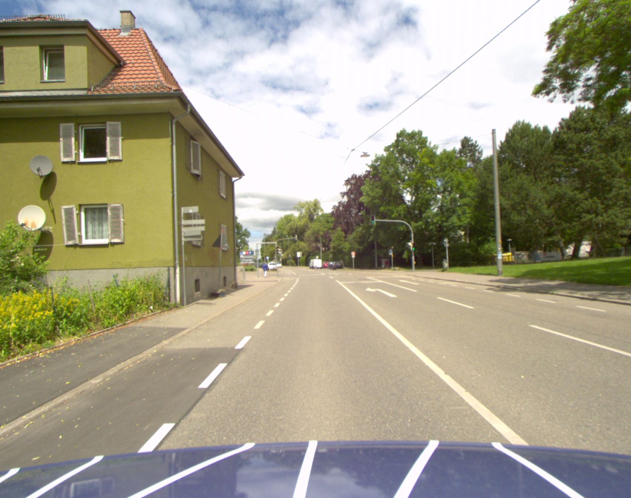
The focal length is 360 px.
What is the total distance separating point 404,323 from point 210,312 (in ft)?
21.3

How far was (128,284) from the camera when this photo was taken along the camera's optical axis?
1001cm

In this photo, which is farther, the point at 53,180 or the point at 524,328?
the point at 53,180

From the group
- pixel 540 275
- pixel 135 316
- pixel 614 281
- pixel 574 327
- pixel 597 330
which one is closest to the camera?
pixel 597 330

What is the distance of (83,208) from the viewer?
39.0 feet

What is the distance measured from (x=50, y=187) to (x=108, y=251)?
286cm

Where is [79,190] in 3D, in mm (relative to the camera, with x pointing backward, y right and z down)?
(-11829, -7761, -1894)

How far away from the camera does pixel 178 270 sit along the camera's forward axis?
12.0 m

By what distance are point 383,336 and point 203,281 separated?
31.1 ft

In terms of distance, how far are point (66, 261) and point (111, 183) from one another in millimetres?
2986

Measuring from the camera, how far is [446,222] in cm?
4344

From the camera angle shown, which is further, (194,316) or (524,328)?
(194,316)

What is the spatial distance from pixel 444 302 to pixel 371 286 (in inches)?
331

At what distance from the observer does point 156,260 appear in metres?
11.7

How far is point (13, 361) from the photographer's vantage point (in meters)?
5.72

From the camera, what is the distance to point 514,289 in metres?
16.6

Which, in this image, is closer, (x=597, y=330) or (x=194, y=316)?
(x=597, y=330)

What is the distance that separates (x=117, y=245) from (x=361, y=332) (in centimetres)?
862

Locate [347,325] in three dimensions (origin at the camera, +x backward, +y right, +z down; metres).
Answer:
(-8.94, 0.81, 1.92)

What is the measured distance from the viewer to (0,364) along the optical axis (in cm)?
551

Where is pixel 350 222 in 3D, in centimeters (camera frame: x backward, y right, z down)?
(-7342, 710, -525)

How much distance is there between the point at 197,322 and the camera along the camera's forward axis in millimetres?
10025

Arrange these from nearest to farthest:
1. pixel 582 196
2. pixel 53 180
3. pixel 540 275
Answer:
pixel 53 180
pixel 540 275
pixel 582 196
